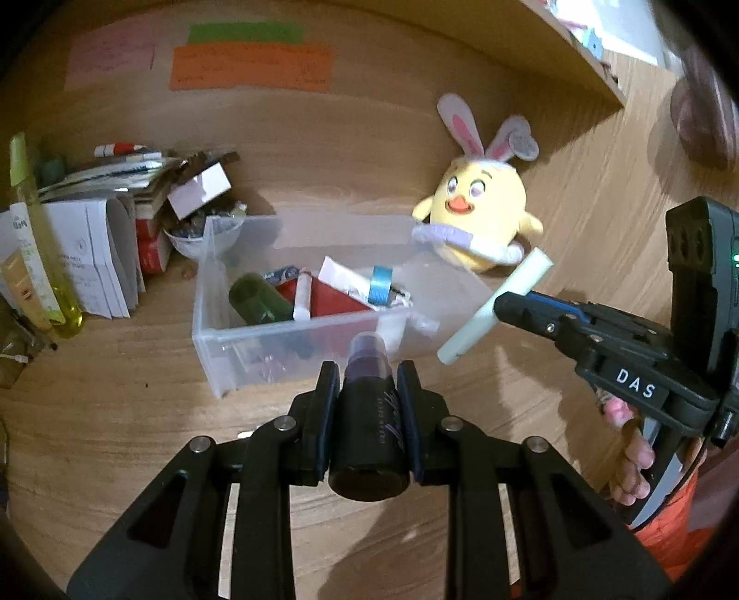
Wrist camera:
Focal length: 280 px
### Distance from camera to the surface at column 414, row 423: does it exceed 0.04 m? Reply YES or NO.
YES.

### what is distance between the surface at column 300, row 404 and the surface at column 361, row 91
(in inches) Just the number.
15.3

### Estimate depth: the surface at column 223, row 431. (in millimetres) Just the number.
177

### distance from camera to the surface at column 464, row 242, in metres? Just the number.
0.352

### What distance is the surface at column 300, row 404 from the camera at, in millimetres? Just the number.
94

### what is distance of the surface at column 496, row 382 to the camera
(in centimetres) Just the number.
27.4

